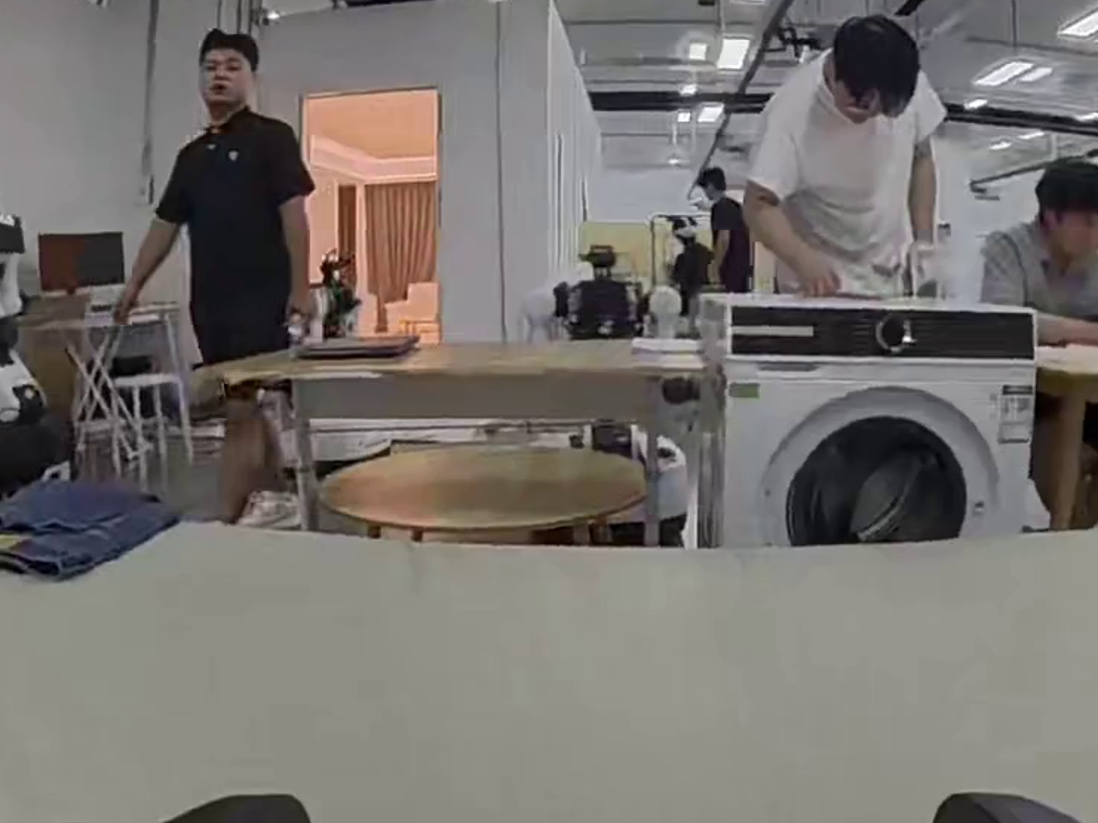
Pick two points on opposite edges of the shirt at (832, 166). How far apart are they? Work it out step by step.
True span ~ 37.2 cm
Opposite edges: (756, 146), (907, 186)
Apparent span = sqrt((907 - 756)**2 + (186 - 146)**2) = 156 px
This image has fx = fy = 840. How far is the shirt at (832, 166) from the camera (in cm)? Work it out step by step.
Depth = focal length * true span / apparent span = 840 * 37.2 / 156 = 200.3 cm
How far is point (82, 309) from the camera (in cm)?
441.5
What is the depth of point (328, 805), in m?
0.463
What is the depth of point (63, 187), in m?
4.815
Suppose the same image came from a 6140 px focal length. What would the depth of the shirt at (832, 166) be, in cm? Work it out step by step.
Depth = focal length * true span / apparent span = 6140 * 37.2 / 156 = 1464.2 cm
